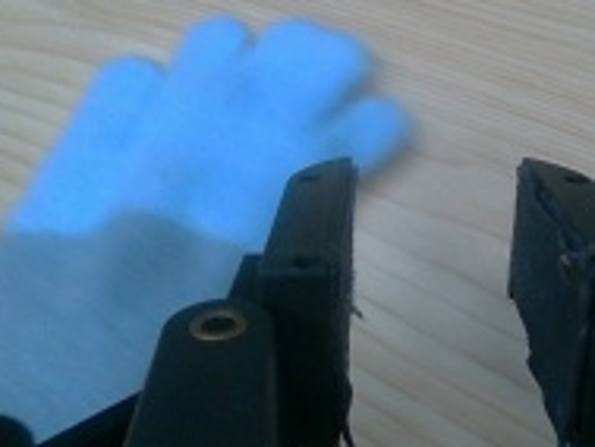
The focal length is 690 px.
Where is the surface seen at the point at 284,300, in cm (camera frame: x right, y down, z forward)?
(-0.1, 0.8, 7.4)

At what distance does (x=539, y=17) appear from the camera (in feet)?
0.616

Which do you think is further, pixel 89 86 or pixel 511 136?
pixel 89 86

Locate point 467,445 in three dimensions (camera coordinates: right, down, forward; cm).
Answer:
(3.6, 4.7, 14.3)

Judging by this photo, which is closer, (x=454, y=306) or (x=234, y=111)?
(x=454, y=306)

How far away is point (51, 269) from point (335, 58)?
0.286 ft

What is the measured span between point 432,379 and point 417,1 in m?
0.111

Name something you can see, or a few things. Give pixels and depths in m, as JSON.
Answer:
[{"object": "blue glove", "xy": [174, 174], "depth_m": 0.168}]

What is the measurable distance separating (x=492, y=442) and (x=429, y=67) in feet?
0.328

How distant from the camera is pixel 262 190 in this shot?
0.537 feet

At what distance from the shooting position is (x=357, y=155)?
0.558 ft

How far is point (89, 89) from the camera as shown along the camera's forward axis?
0.199m

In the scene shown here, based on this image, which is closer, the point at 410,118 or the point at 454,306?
the point at 454,306

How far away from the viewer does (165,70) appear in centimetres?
19.5

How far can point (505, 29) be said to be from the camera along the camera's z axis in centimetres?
18.8

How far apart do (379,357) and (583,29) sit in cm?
10.9

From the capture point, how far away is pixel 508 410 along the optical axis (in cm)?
14.4

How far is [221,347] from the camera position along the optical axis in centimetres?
7.0
